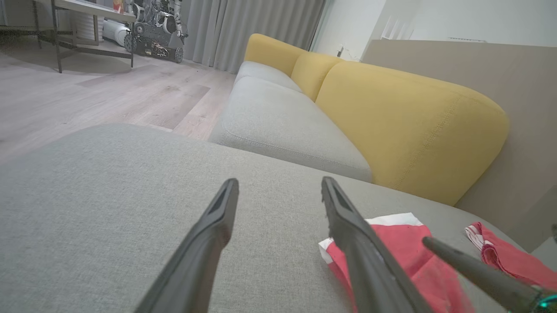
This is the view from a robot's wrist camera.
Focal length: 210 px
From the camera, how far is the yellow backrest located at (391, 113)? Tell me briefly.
31.0 in.

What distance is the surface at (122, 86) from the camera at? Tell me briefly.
Looks like 60.0 in.

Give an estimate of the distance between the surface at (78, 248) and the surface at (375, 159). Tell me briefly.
My estimate is 33.1 in.

